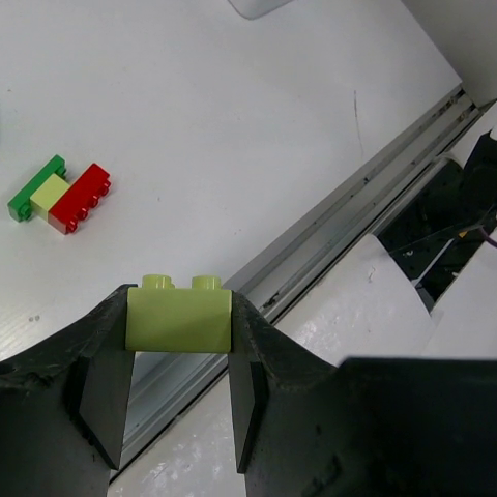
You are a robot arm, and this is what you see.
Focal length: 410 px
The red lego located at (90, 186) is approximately 0.025 metres in width.
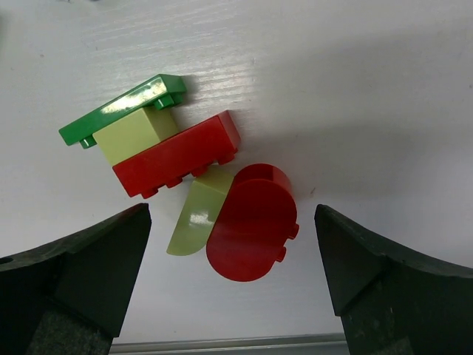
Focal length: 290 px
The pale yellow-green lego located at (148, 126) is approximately 0.019 metres in width.
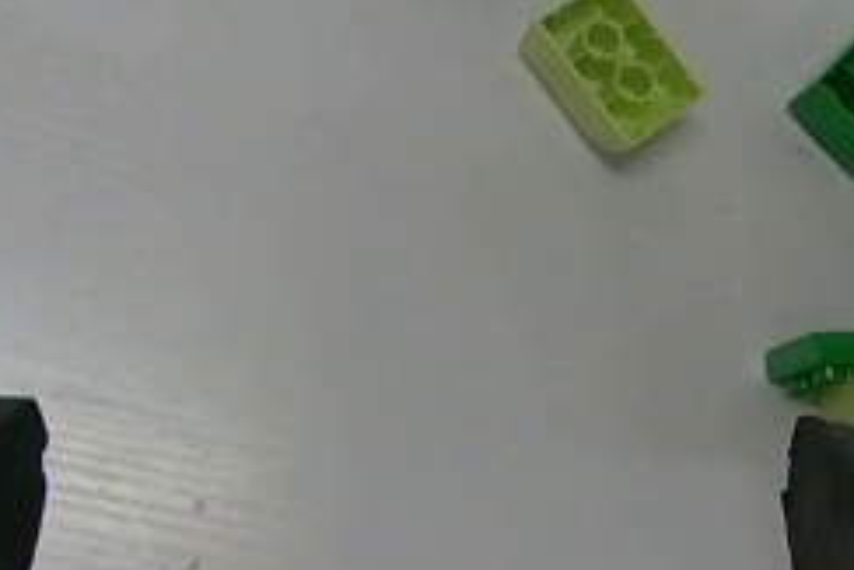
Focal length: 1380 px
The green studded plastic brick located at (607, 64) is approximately 0.037 metres in width.
